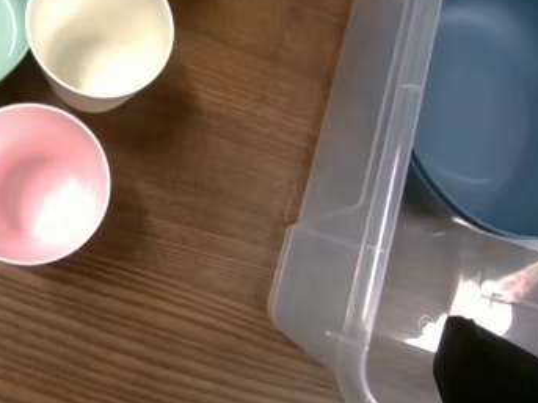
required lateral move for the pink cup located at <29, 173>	left
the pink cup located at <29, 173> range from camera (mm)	315
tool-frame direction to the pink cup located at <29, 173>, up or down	down
